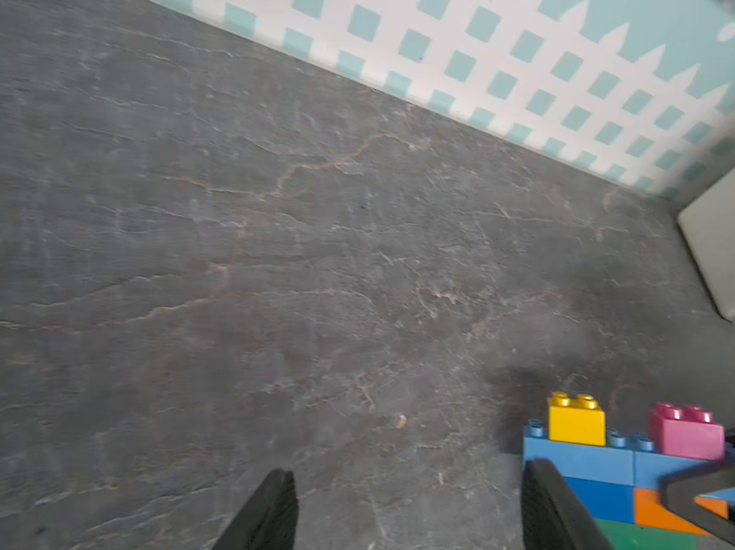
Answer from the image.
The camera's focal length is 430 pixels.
Query: is the yellow brick at (x=575, y=416) over 2 inches wide
True or false?
Result: false
Query: Tell me the distance from the viewpoint to the yellow brick at (x=575, y=416). [inches]
Result: 10.3 inches
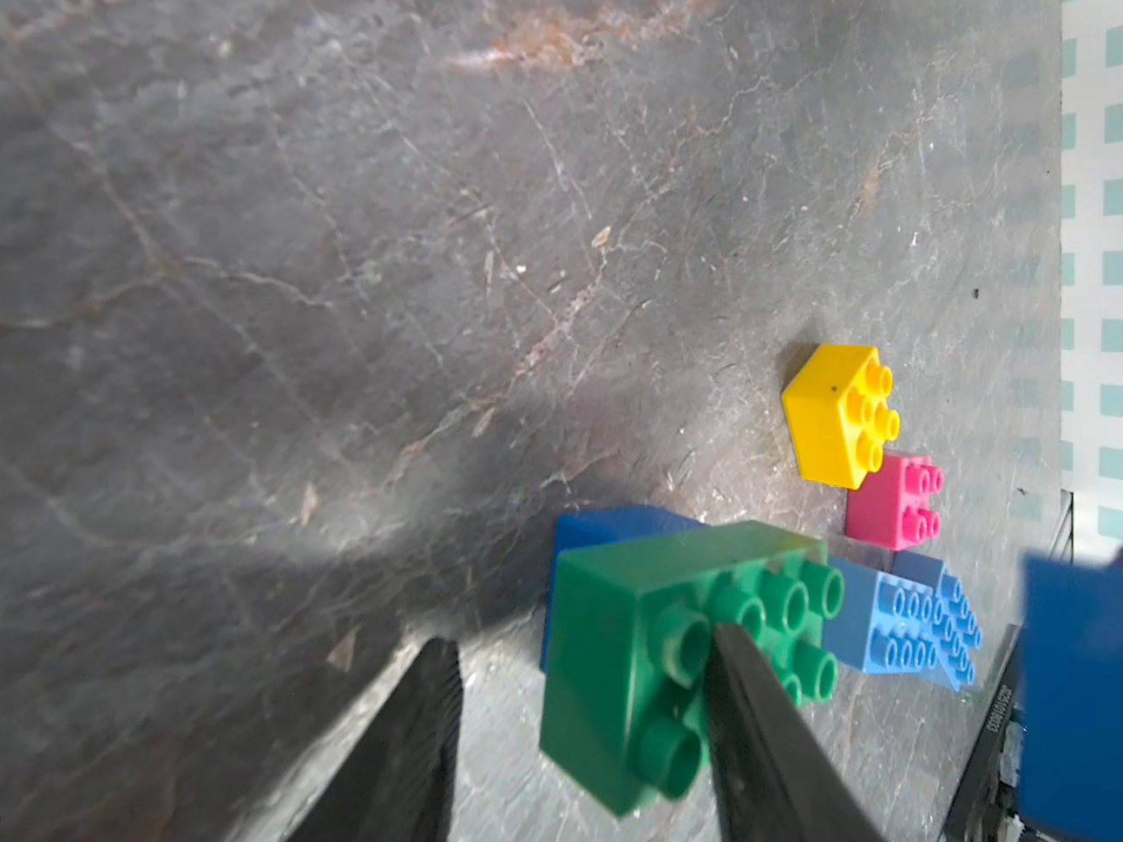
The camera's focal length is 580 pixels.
Query: Tell me the distance from the viewpoint to the green brick at (x=640, y=603). [inches]
Result: 3.5 inches
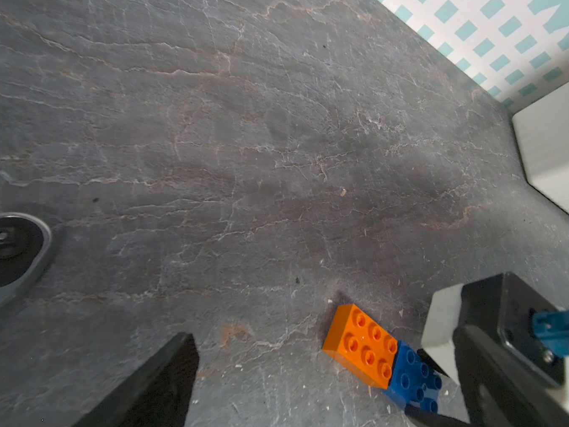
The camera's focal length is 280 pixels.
Query: Tell me the distance from the viewpoint to the orange brick. [inches]
Result: 7.6 inches
